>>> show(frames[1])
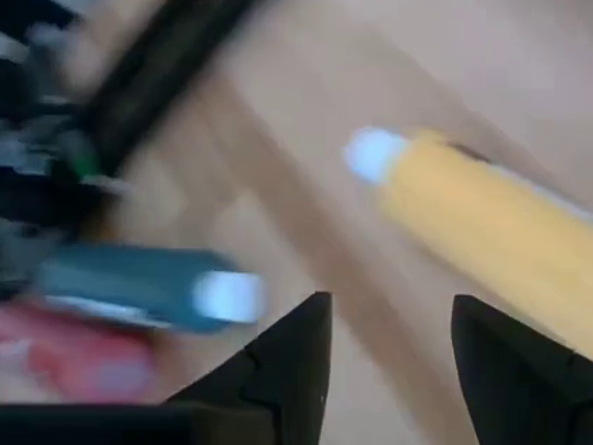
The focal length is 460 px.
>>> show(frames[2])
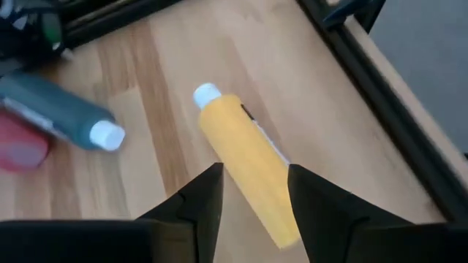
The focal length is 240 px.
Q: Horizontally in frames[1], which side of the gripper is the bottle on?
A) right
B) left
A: A)
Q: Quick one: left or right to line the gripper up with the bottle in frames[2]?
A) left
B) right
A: A)
